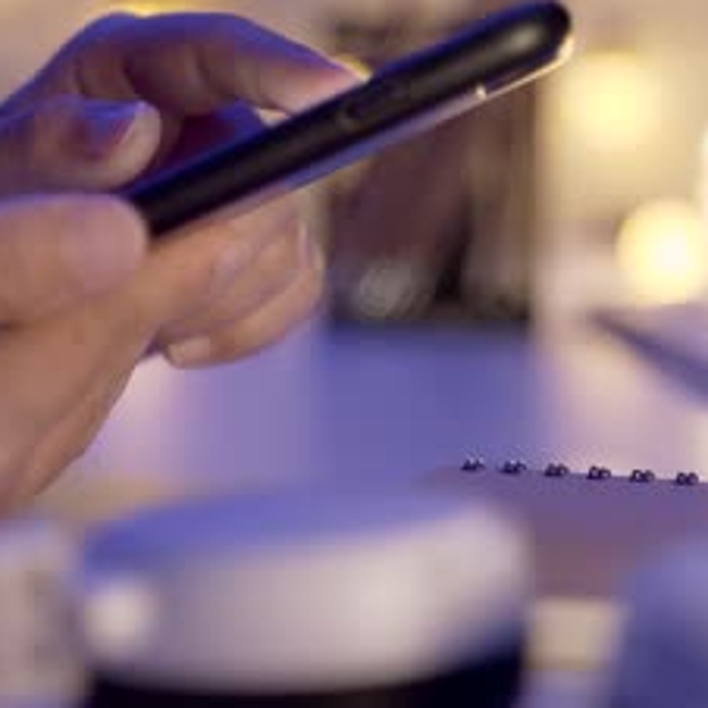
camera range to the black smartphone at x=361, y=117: 58.4 cm
